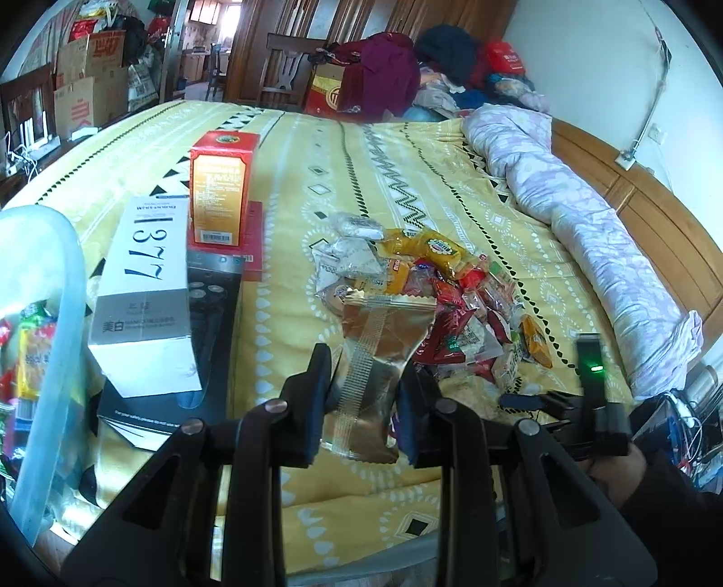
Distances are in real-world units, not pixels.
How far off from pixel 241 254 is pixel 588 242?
2.615ft

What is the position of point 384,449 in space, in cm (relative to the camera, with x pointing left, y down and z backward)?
(-1.0, 6.0, -8.9)

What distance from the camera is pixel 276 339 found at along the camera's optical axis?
29.0cm

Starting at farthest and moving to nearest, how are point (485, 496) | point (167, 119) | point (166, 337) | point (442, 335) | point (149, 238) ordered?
point (167, 119) > point (442, 335) > point (149, 238) > point (166, 337) > point (485, 496)

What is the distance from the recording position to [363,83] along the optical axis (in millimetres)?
1269

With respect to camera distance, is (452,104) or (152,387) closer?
(152,387)

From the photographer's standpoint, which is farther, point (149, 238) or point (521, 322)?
point (521, 322)

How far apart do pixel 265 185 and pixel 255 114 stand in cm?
63.5

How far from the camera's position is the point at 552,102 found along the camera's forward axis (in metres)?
1.011

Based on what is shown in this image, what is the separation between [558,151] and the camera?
3.141ft

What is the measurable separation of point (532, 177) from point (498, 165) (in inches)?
6.24

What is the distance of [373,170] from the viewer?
28.90 inches

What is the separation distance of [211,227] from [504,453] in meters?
0.362

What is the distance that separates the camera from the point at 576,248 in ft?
1.877

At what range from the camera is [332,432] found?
0.305ft

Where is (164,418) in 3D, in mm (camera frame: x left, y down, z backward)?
(121, 83, -129)

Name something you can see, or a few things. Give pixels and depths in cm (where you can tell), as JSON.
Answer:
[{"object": "rolled purple quilt", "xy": [587, 234], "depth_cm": 55.0}, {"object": "red-orange box", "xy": [222, 189], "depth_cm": 28.1}, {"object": "yellow patterned bedspread", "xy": [316, 153], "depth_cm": 70.4}, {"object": "clear plastic bin", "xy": [41, 361]}, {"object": "gold foil snack packet", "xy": [379, 361], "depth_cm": 10.2}, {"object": "black box", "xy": [199, 361]}]

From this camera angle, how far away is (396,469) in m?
0.214
